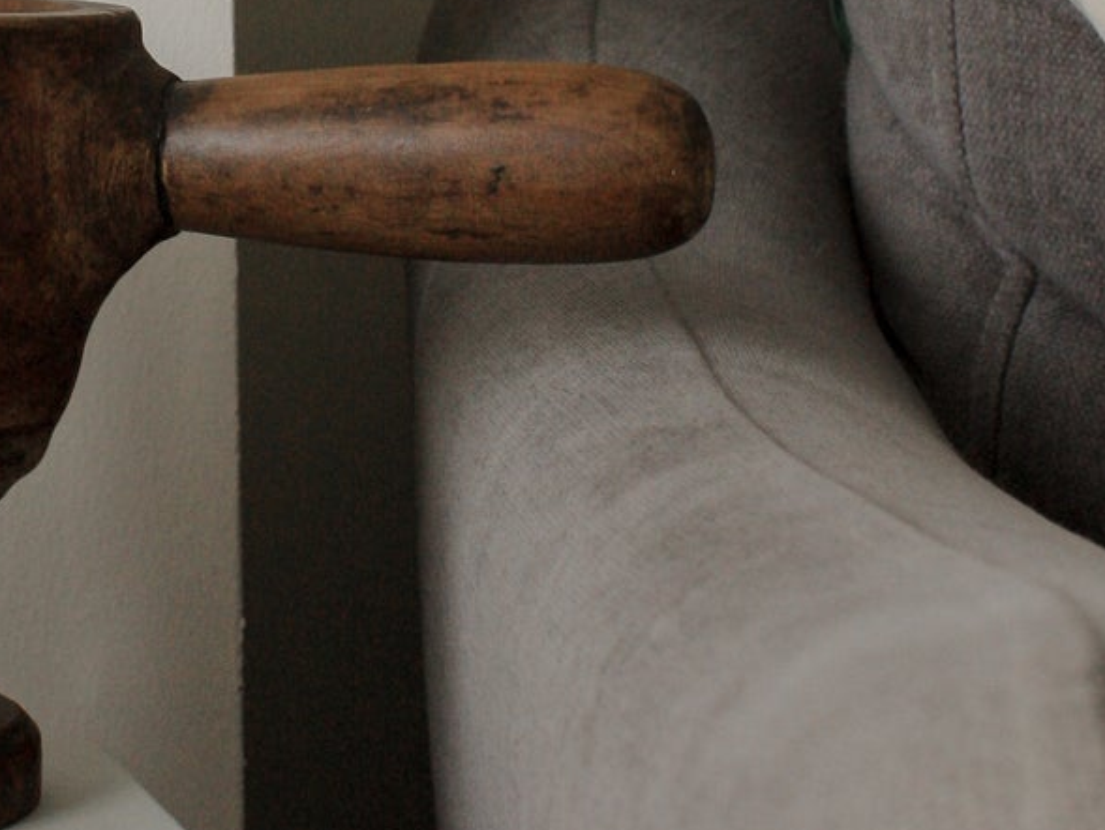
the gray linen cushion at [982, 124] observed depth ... 27.3 inches.
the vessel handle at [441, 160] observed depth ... 22.9 inches.
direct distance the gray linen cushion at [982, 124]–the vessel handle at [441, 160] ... 6.1 inches.
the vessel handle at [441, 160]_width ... 1.2 inches.
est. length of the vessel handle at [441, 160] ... 3.4 inches.
